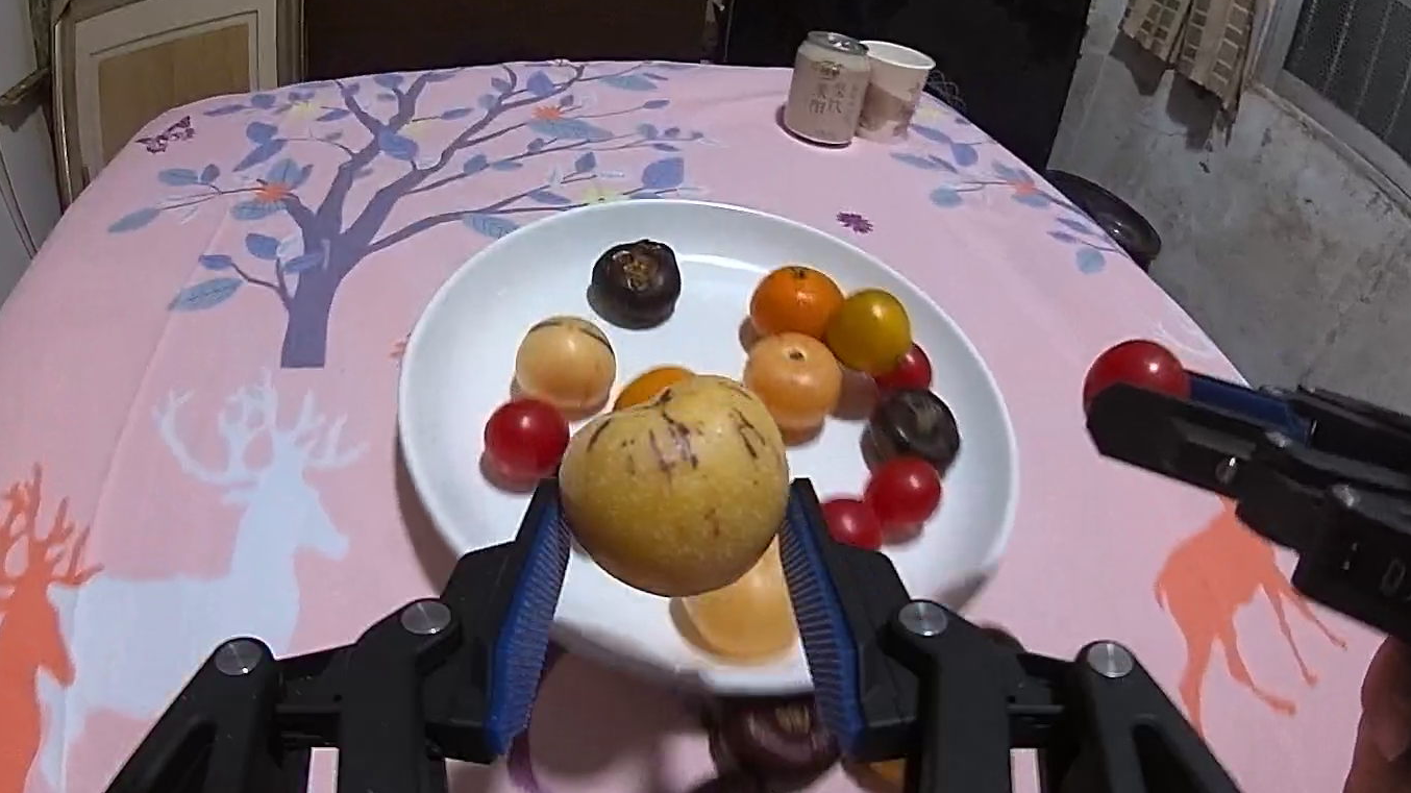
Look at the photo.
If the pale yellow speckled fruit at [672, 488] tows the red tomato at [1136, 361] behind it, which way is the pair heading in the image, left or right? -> Left
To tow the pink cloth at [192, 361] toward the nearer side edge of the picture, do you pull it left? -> Yes
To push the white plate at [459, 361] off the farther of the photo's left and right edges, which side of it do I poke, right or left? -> Left
